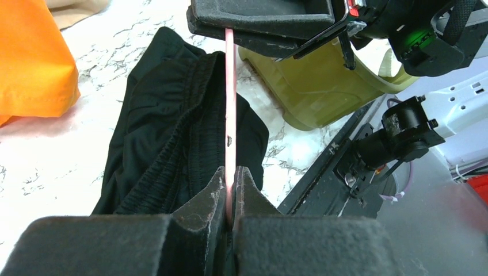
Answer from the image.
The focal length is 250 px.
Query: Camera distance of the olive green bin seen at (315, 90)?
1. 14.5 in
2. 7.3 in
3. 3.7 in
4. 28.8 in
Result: 1
